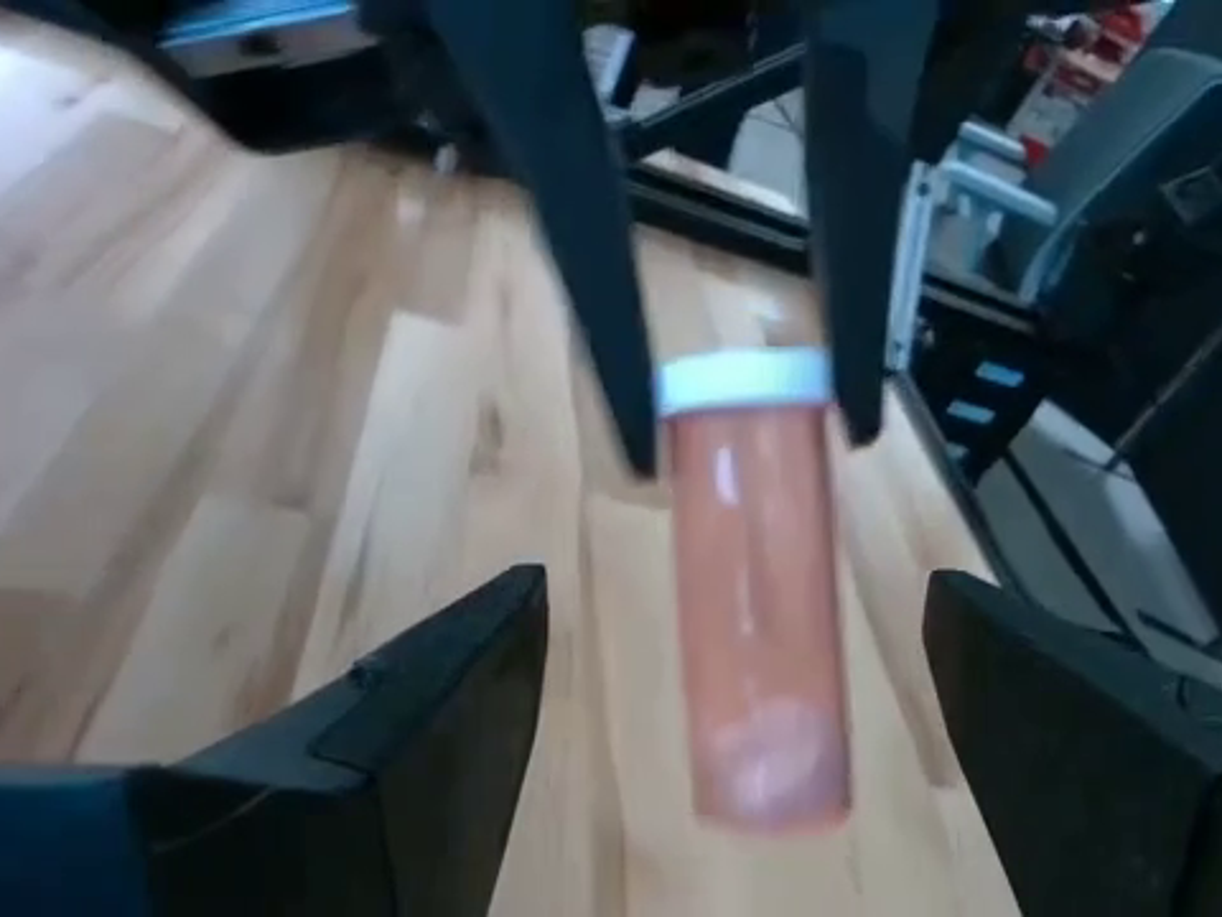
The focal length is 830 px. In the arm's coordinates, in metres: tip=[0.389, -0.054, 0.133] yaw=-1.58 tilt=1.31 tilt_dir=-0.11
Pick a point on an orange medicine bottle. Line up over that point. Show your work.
Orange medicine bottle: pixel (742, 396)
Where the gripper would land: (752, 610)
Error right in the picture ≈ -0.010 m
Error up in the picture ≈ 0.015 m
Picture right, in the arm's axes = (cos(yaw), sin(yaw)) = (cos(-1.58), sin(-1.58)) = (-0.009, -1.000)
Picture up, in the arm's axes = (-sin(yaw), cos(yaw)) = (1.000, -0.009)
Move = error right × picture right + error up × picture up = -0.010 × (-0.009, -1.000) + 0.015 × (1.000, -0.009) = (0.015, 0.010) m
New position = tip + move = (0.389, -0.054) + (0.015, 0.010) = (0.404, -0.044) m
Length of the move = √(0.015² + 0.010²) = 0.018 m
Lined up already (within 0.02 m)? 0.018 < 0.02, so yes
